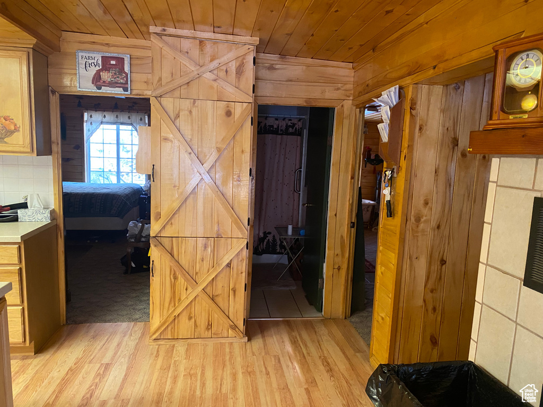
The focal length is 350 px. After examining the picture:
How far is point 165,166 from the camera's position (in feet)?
8.77

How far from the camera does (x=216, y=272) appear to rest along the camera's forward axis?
2797 mm

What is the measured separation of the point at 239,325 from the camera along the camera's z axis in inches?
113

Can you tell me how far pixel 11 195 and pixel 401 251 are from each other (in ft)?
10.6

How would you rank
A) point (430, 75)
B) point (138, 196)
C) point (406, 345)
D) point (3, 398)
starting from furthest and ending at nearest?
point (138, 196)
point (406, 345)
point (430, 75)
point (3, 398)

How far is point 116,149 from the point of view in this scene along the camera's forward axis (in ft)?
26.0

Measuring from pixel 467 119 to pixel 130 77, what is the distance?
100 inches

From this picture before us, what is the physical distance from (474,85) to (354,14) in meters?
0.88

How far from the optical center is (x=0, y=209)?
2822 millimetres

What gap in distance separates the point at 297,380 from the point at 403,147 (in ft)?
5.72

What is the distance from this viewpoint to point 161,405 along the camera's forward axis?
212 centimetres

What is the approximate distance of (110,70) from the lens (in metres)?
2.82

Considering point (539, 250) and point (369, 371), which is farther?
point (369, 371)

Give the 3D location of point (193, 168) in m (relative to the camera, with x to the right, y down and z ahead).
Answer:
(-0.61, -0.27, 2.70)

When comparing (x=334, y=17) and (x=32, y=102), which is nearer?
(x=334, y=17)

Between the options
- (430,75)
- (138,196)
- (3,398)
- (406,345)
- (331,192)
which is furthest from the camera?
(138,196)

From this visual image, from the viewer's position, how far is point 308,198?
393cm

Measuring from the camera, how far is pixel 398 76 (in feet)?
7.70

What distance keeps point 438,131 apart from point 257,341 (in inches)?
83.7

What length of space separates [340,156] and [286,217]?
6.35 feet

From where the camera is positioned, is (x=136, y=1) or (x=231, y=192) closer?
(x=136, y=1)

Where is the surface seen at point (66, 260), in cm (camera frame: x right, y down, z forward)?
(-197, 55, 331)

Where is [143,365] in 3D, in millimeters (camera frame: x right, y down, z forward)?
(-925, 1175, 2498)
